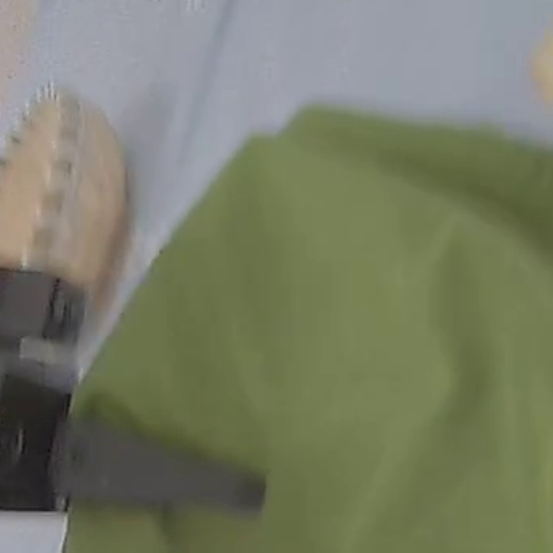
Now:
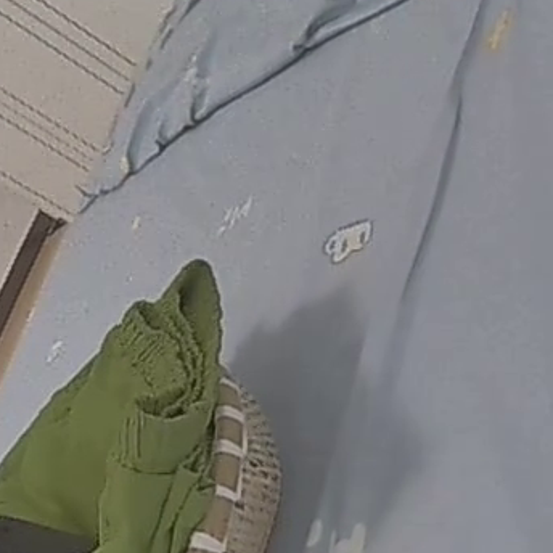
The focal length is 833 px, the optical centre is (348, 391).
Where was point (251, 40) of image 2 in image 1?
out of view
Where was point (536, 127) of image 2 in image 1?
out of view
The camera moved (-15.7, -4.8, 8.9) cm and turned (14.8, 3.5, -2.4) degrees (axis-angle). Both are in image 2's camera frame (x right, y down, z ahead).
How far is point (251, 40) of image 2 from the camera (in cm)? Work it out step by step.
Same point in image 1: out of view, so can't triangulate
Depth by eye ≈ 90.6 cm
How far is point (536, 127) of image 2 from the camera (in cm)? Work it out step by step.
Same point in image 1: out of view, so can't triangulate
Depth by eye ≈ 49.5 cm
